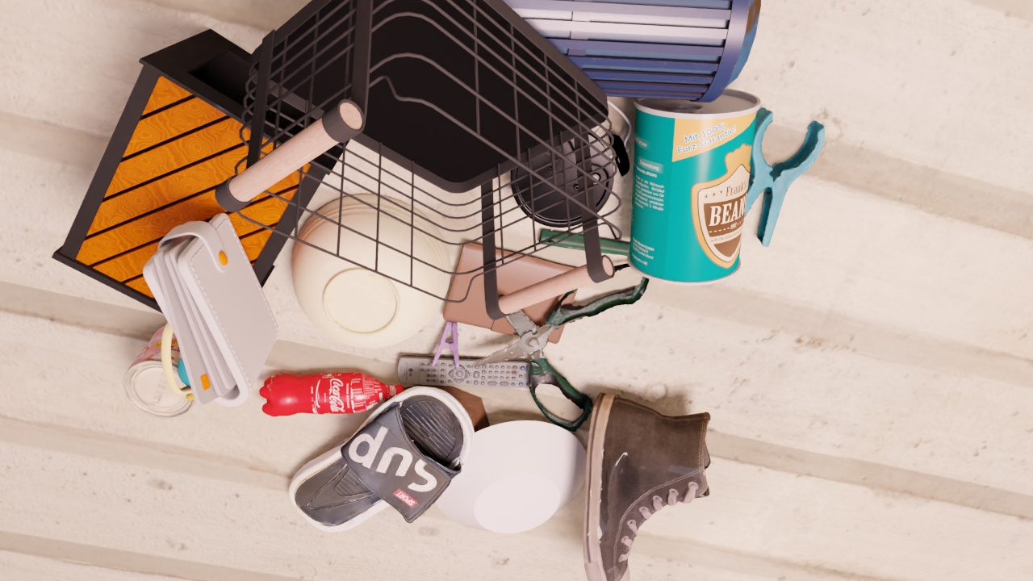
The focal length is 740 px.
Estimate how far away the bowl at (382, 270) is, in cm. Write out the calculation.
Edge pixels: (291, 268), (452, 268)
Actual size ≈ 14.8 cm
Size in the image = 452 - 291 = 161 px
Depth = focal length × actual size / size in the image = 740 × 14.8 / 161 = 68.0 cm
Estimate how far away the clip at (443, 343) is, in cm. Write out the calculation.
Edge pixels: (457, 322), (454, 366)
Actual size ≈ 4.4 cm
Size in the image = √((457 - 454)² + (366 - 322)²) = 44 px
Depth = focal length × actual size / size in the image = 740 × 4.4 / 44 = 74.0 cm
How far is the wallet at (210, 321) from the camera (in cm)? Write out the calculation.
Edge pixels: (175, 226), (248, 399)
Actual size ≈ 12.8 cm
Size in the image = √((248 - 175)² + (399 - 226)²) = 188 px
Depth = focal length × actual size / size in the image = 740 × 12.8 / 188 = 50.4 cm
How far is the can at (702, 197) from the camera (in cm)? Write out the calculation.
Edge pixels: (697, 102), (690, 283)
Actual size ≈ 15.4 cm
Size in the image = √((697 - 690)² + (283 - 102)²) = 181 px
Depth = focal length × actual size / size in the image = 740 × 15.4 / 181 = 63.0 cm
